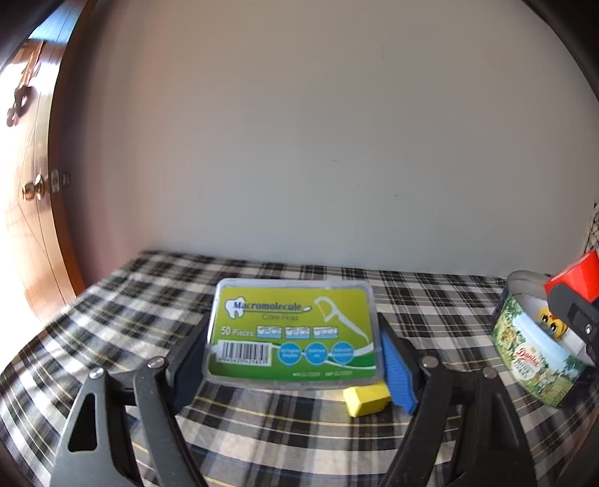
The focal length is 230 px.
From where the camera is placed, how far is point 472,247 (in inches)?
13.77

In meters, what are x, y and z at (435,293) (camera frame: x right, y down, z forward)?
(0.231, 0.060, 0.317)

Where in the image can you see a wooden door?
(34, 187)

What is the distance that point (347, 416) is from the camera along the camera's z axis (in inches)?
5.83

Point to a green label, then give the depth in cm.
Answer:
(292, 322), 9.2 cm

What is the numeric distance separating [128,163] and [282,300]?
1.667 ft

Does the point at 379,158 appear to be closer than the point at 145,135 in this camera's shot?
Yes

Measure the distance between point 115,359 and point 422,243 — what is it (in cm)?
48.6

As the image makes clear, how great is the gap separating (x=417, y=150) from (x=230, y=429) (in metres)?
0.433

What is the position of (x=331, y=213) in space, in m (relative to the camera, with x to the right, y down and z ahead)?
(0.065, -0.071, 0.371)

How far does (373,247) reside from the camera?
38.3cm

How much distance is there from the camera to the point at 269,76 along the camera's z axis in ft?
0.958

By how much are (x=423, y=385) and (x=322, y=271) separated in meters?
0.323

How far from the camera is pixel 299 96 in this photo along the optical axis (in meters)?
0.302

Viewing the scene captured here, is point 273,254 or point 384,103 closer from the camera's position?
point 384,103

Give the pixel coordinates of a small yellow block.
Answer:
[365, 401]

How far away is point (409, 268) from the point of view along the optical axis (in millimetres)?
385

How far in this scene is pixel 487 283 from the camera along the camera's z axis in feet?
1.104

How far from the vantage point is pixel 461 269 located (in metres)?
0.370

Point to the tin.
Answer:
[524, 356]

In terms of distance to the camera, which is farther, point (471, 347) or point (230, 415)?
point (471, 347)
